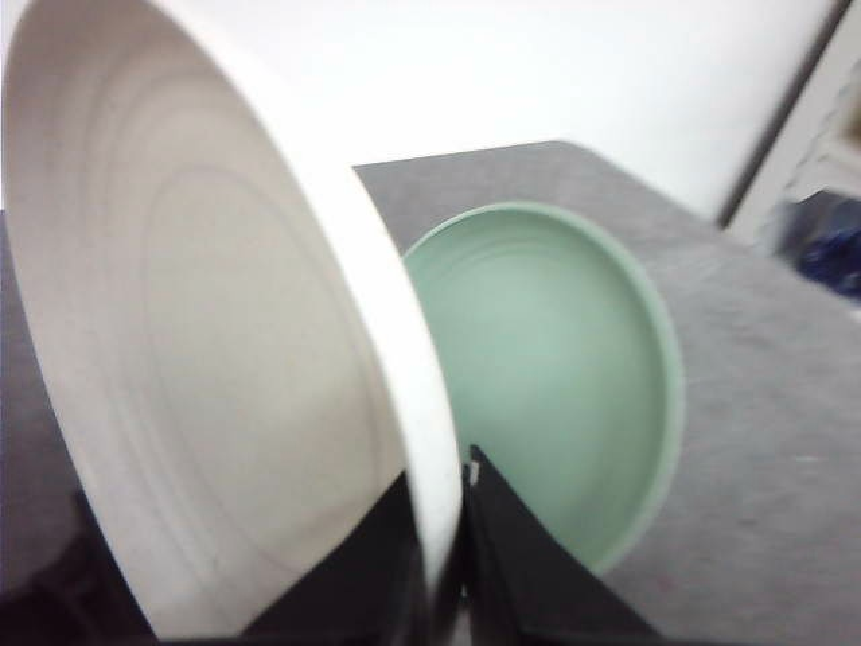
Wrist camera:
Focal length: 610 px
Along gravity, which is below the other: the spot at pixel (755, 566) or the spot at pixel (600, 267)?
The spot at pixel (755, 566)

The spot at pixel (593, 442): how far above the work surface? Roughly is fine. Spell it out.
Ten centimetres

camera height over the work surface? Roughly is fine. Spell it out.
Thirty-two centimetres

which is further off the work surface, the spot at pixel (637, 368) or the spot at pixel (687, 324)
The spot at pixel (637, 368)

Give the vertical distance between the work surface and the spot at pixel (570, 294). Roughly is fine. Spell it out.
Fifteen centimetres

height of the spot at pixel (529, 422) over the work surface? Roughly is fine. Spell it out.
Nine centimetres

